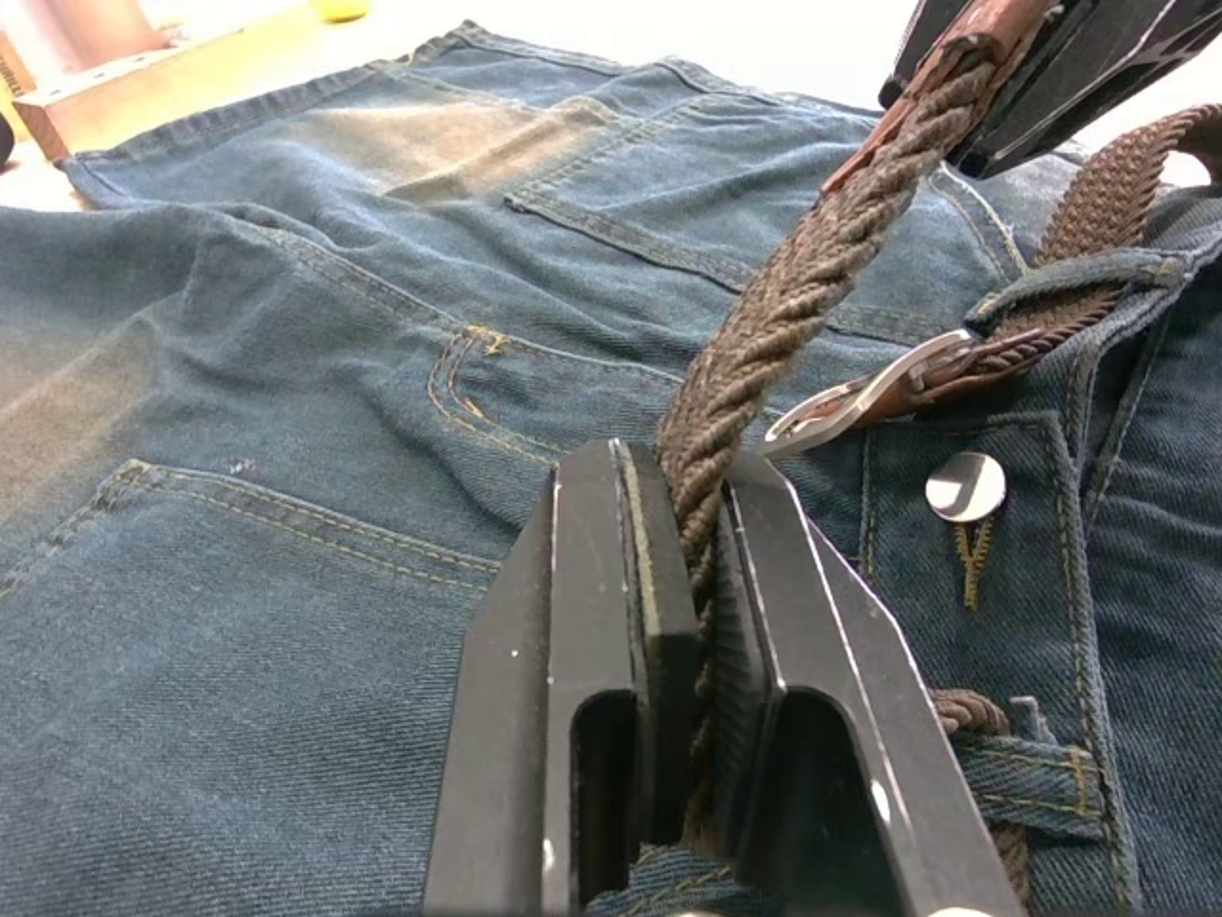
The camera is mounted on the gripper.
Input: The buckle @ <890, 392> to the belt @ <783, 316>, how far?
Output: 110 millimeters
Input: What is the depth value of the buckle @ <890, 392>?
Output: 175 millimeters
Input: distance from camera to the belt @ <783, 316>?
Output: 77 millimeters
Input: Determine whether the fly button @ <967, 486> is narrower than 40 millimeters.
Output: Yes
